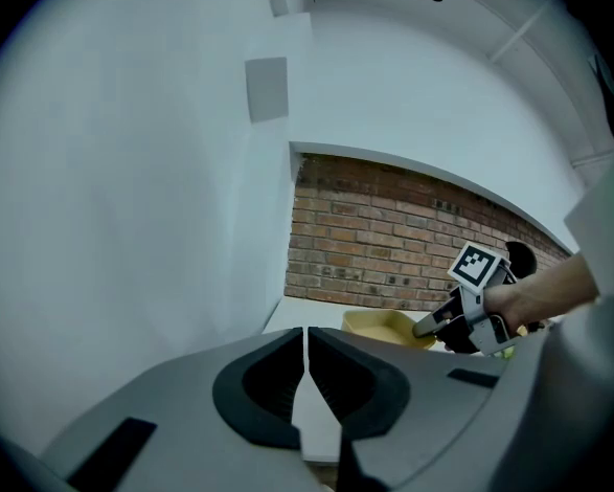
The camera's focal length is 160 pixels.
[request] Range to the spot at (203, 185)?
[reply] roughly 36.5 centimeters
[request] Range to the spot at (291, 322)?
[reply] roughly 51.7 centimeters
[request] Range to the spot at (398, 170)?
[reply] roughly 68.7 centimeters
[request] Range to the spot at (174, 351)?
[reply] roughly 28.3 centimeters
